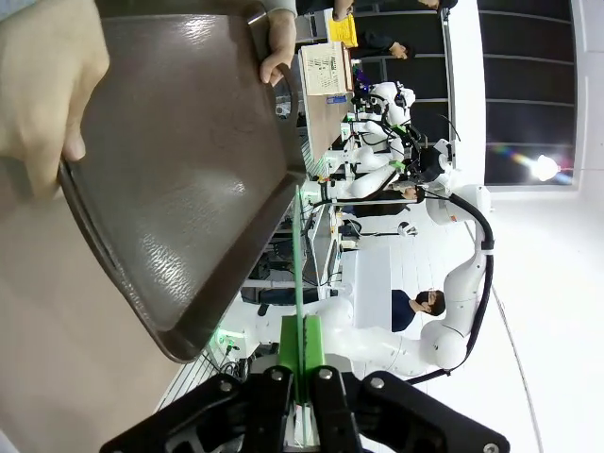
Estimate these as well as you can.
Relative to the camera, the point at 50,280 sits at a depth of 13 inches.
Relative to the camera, the point at 261,193 sits at a depth of 19 inches.
Relative to the camera, the point at 511,212 sits at a depth of 177 inches.
